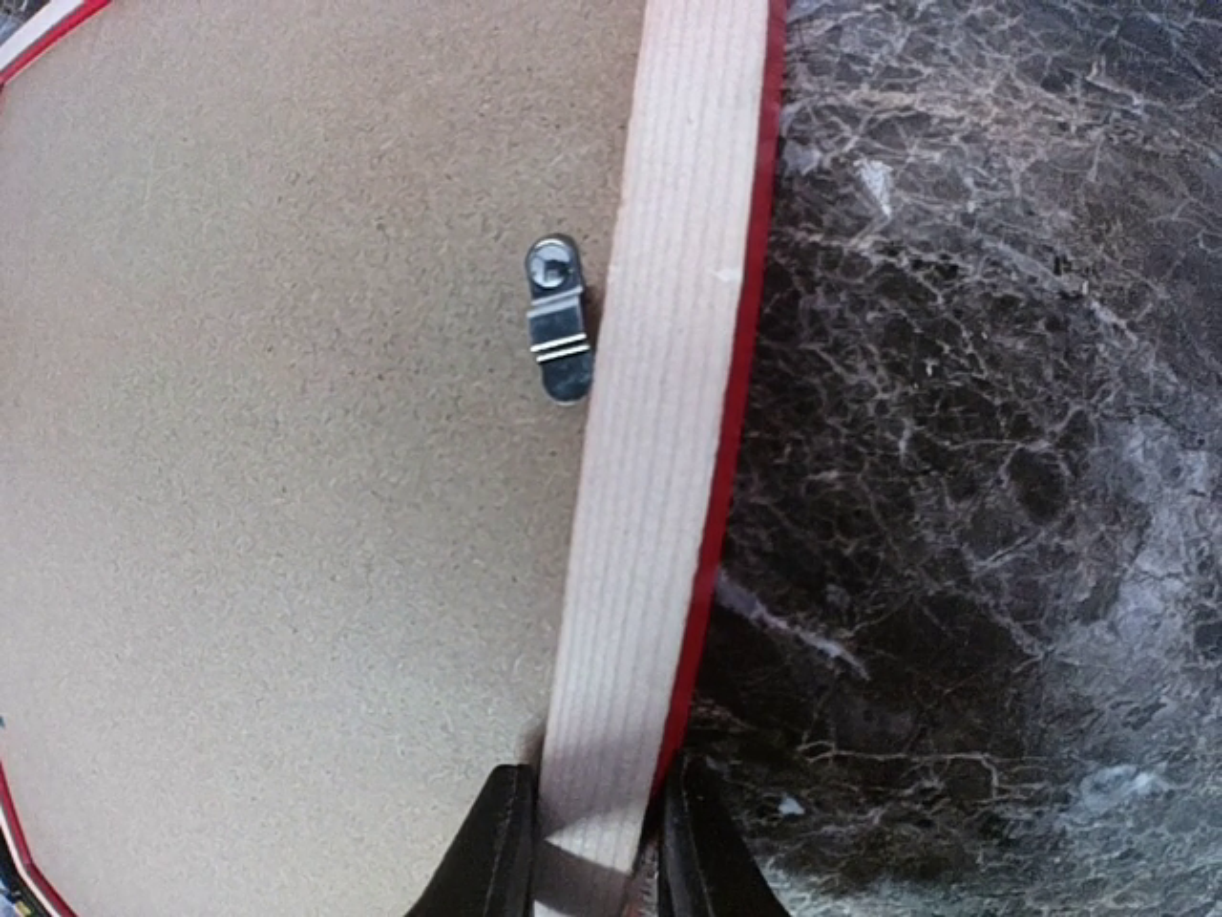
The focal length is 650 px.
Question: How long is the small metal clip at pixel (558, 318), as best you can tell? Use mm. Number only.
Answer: 24

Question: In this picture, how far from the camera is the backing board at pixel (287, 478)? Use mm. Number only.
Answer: 109

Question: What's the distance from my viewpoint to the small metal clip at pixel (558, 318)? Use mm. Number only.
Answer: 87

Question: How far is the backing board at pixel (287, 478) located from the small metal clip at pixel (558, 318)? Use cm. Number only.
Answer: 5.9

